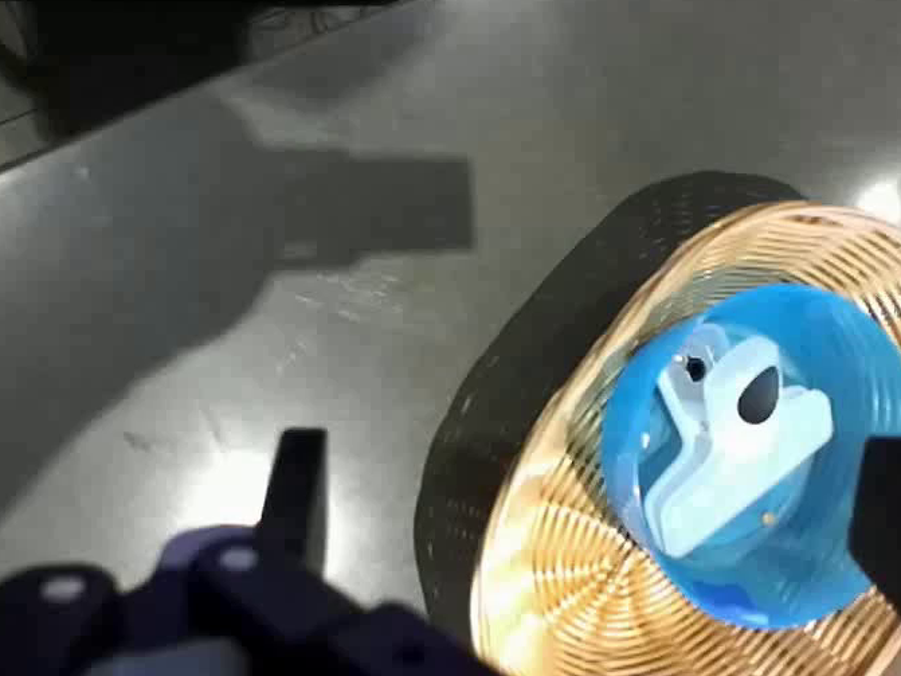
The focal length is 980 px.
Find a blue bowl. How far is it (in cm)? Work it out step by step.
Position in the image: (774, 577)
Endpoints: (697, 606), (812, 288)
Apparent size = √((812 − 697)² + (606 − 288)²) = 338 px
Actual size ≈ 12.1 cm
Distance from the camera = focal length × actual size ÷ apparent size = 980 × 12.1 ÷ 338 = 35.1 cm
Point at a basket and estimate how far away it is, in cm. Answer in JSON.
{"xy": [583, 617], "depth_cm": 36.7}
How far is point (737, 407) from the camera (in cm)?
37.0
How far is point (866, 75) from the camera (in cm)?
40.2
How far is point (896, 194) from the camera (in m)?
0.408
